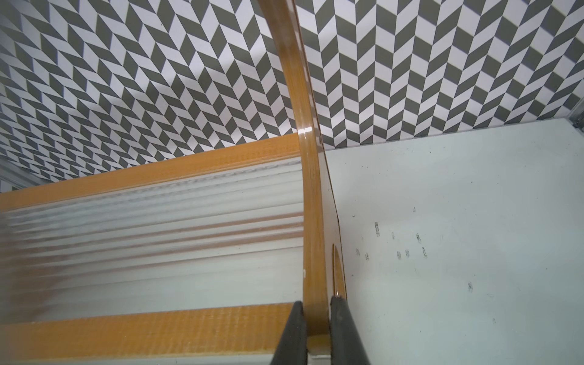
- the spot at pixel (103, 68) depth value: 31 cm
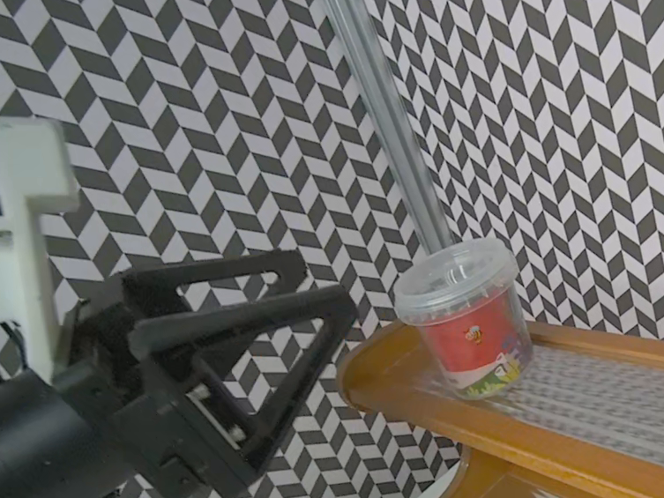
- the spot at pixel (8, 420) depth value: 26 cm
